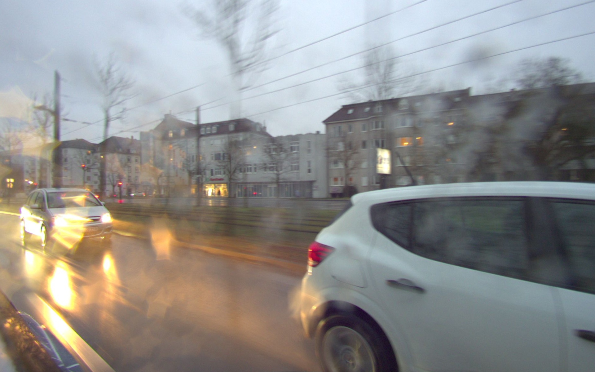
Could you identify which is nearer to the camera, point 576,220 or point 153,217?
point 576,220

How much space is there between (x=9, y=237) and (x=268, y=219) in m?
9.30

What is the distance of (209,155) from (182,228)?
61.6m

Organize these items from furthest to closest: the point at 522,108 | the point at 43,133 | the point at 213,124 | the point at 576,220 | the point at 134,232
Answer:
the point at 213,124 → the point at 522,108 → the point at 43,133 → the point at 134,232 → the point at 576,220

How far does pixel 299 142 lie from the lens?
54.3 metres

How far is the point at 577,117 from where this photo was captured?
23755 millimetres

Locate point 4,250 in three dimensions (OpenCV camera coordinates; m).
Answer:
(-7.62, 1.67, 8.18)

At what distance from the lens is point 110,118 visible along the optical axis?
14816 millimetres

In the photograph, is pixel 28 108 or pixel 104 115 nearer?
pixel 104 115

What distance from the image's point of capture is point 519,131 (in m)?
22.8

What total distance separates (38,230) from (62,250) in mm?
845

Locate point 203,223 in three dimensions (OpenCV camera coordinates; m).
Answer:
(-3.69, 1.58, 12.82)

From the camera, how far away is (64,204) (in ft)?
30.2

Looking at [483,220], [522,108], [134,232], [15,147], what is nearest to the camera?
[483,220]

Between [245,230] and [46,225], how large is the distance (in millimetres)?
5708

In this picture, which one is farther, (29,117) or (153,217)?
(29,117)

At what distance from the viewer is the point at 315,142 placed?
53.4 metres

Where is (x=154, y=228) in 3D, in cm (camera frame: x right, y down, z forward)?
(-465, 144, 1037)

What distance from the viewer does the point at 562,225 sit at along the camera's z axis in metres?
1.51

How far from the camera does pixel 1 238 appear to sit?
10491 millimetres

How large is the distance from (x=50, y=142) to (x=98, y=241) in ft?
57.5

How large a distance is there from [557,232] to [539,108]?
26179 millimetres

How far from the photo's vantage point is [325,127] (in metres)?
53.7
